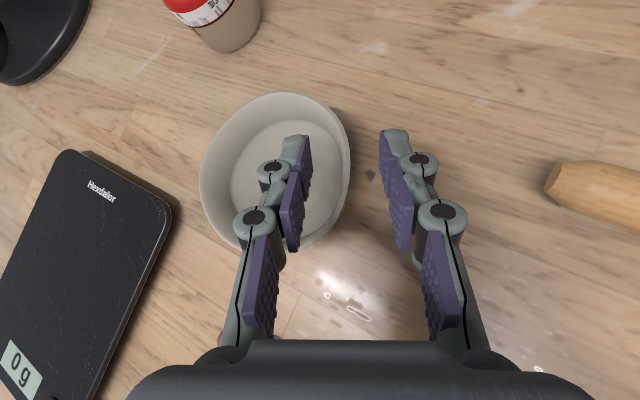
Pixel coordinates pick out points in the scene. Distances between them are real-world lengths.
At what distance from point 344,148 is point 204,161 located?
96 millimetres

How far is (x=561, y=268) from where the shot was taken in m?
0.161

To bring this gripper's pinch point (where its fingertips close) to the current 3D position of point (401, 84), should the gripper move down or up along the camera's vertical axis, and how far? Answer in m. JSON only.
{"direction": "up", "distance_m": 0.068}

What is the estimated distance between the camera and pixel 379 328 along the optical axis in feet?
0.613

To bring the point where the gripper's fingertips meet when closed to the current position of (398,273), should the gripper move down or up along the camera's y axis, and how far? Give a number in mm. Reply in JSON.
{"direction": "down", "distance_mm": 61}

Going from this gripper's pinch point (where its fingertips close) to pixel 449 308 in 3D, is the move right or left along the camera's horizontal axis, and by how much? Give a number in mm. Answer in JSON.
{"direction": "right", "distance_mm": 19}

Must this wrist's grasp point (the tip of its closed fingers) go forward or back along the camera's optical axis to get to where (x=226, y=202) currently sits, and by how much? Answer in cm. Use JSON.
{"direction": "forward", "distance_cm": 6.5}

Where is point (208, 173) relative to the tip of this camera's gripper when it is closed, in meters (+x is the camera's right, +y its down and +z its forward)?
(-0.087, -0.004, 0.058)

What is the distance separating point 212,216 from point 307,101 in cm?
9.4

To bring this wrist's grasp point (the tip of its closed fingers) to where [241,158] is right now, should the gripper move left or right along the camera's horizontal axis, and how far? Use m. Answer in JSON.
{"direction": "left", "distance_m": 0.070}

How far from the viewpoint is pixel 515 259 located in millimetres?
169

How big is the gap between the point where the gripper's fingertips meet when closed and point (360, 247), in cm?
7.8

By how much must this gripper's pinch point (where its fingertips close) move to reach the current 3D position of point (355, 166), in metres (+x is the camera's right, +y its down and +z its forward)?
(0.013, -0.010, 0.070)

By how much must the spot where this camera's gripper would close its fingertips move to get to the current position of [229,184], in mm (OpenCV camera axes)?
(-77, 3, 72)

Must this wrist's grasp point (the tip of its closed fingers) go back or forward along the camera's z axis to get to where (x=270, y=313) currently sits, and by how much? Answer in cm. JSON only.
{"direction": "back", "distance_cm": 5.3}

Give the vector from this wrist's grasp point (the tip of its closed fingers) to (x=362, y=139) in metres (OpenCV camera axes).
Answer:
(0.019, -0.030, 0.072)

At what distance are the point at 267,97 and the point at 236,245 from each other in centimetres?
9.5

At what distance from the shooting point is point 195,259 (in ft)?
0.794

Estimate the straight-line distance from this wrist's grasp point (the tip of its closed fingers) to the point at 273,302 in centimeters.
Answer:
7.1

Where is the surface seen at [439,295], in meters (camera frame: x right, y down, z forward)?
(0.030, 0.024, 0.074)
